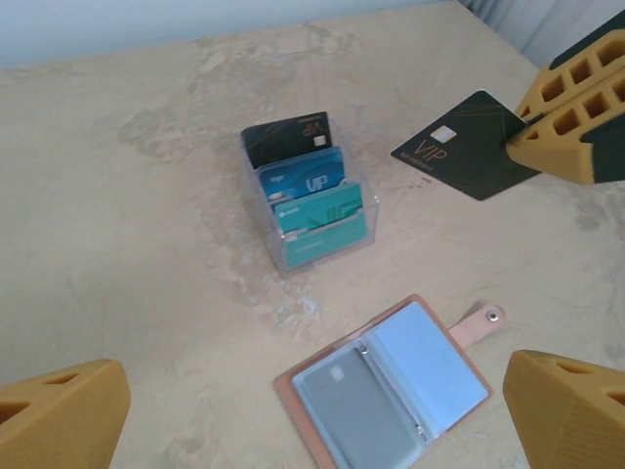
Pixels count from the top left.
- A curtain drawn sideways across the camera's view hides the black card located at (459, 149) sooner than the blue card located at (298, 176). Was it drawn from the right or left?
- right
- If this photo were flipped horizontally, left to right, would the blue card located at (298, 176) be on the right or left side of the black card located at (459, 149)?
- right
- If two balls were rolled at equal speed straight from the camera, one to the wallet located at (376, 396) and one to the black card located at (459, 149), which object would be hit later, the wallet or the black card located at (459, 149)?
- the wallet
